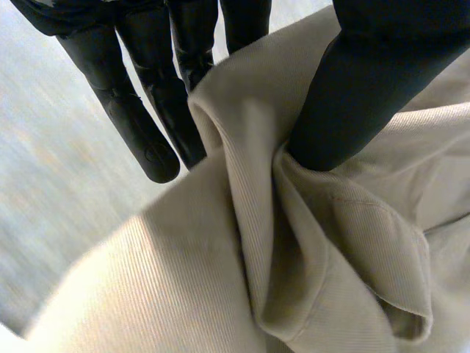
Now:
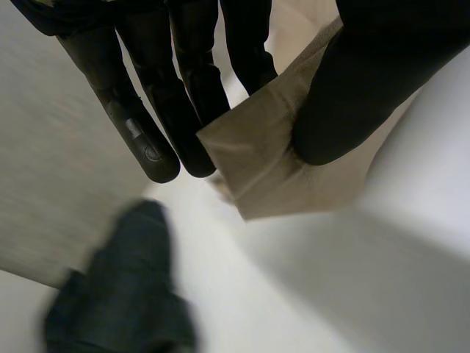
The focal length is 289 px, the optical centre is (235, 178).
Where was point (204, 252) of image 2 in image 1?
out of view
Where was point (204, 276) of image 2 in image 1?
out of view
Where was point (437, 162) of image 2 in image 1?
out of view
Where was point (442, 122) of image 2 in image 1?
out of view
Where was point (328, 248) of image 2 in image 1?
out of view
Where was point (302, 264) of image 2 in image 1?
out of view
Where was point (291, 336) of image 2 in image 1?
out of view
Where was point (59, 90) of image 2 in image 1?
[147, 195]
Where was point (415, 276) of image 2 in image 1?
out of view
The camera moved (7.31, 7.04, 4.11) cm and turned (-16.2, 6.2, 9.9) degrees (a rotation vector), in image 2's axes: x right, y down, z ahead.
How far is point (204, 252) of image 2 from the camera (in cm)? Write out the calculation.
Same point in image 1: out of view, so can't triangulate
Depth by eye ≈ 35.2 cm
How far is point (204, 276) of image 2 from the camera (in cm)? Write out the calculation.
Same point in image 1: out of view, so can't triangulate
Depth by eye ≈ 32.7 cm
